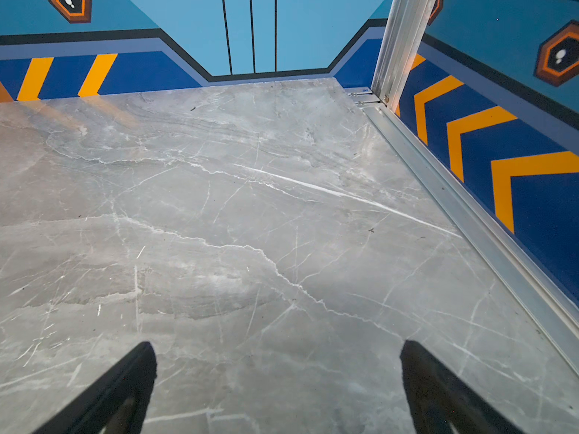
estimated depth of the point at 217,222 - 22.6 centimetres
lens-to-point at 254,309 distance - 17.9 centimetres
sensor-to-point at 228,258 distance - 20.3 centimetres
